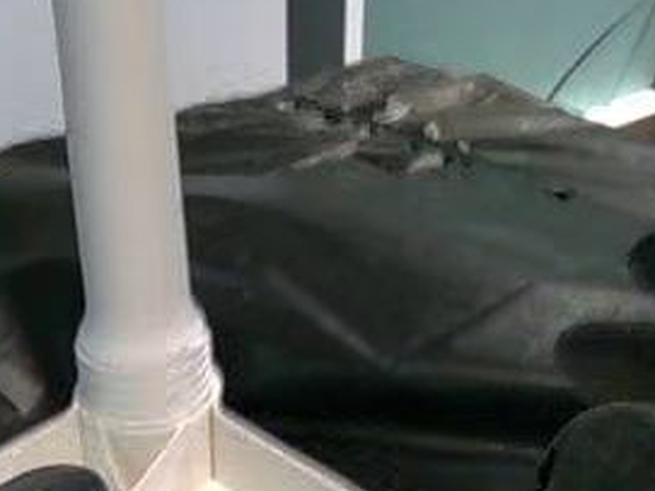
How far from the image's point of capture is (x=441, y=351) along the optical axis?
417 mm

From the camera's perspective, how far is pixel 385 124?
75.1 cm

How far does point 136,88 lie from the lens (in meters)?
0.27

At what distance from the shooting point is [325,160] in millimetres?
679

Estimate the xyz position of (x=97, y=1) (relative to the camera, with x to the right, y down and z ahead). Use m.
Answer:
(-0.059, -0.062, 0.255)

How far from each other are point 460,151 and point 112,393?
1.438ft

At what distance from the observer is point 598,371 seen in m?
0.21

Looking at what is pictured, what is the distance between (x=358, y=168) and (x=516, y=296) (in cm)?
21.1

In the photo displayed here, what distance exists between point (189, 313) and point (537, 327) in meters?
0.19

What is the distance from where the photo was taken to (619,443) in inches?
3.65

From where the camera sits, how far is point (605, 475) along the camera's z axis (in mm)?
93

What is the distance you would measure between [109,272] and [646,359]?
0.15m

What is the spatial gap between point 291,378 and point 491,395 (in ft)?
0.26

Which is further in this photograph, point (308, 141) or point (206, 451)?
point (308, 141)

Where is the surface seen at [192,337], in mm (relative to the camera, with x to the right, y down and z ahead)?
(-43, 29, 304)

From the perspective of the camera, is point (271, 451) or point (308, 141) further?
point (308, 141)

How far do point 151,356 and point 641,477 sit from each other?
223 millimetres

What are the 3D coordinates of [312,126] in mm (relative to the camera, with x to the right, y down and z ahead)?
(-13, -87, 754)

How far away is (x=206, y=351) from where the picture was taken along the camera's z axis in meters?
0.31

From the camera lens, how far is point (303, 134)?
2.412 feet
